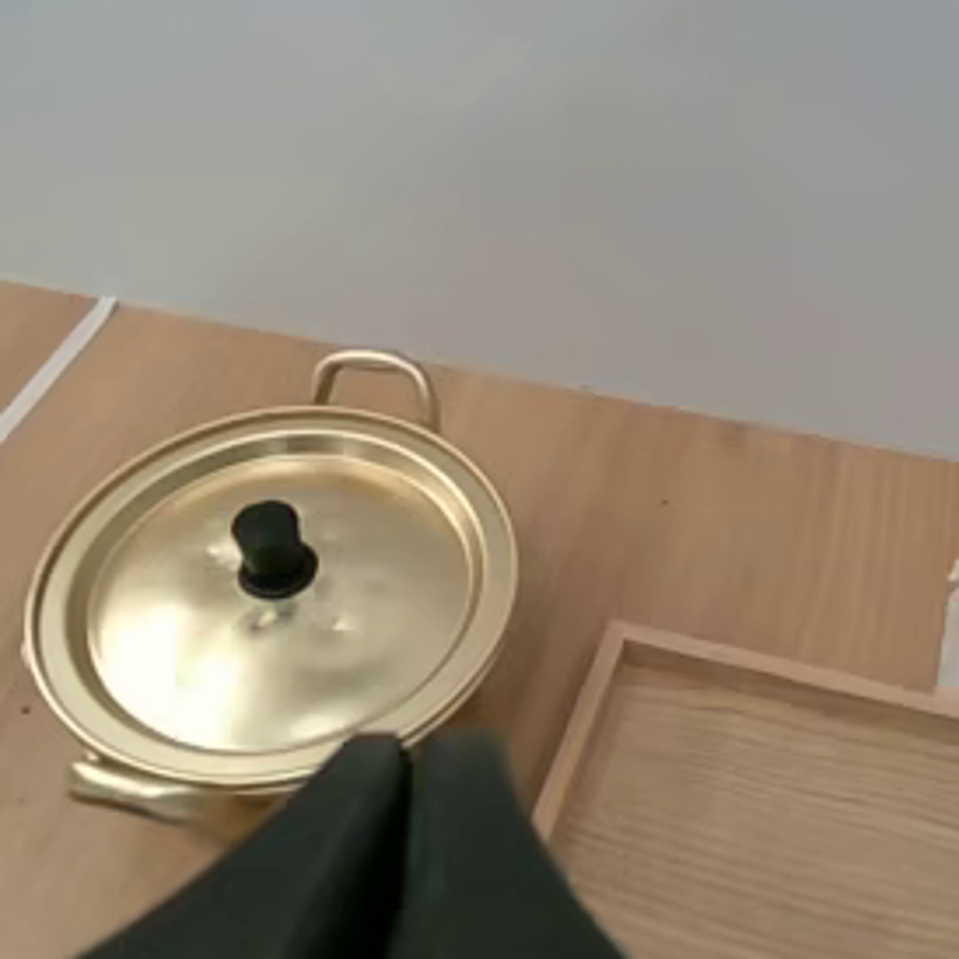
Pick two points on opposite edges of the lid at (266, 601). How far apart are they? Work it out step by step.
Real span ~ 16.6 cm
Edge pixels: (56, 709), (490, 487)
Span in pixels = sqrt((490 - 56)**2 + (709 - 487)**2) = 487 px
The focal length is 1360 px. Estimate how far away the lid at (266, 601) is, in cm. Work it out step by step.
Distance from the camera = focal length * real span / span in pixels = 1360 * 16.6 / 487 = 46.4 cm
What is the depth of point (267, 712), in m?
0.44
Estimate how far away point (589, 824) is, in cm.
47.3
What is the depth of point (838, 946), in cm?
43.7
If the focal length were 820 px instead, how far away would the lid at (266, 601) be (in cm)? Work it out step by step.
Distance from the camera = focal length * real span / span in pixels = 820 * 16.6 / 487 = 28.0 cm
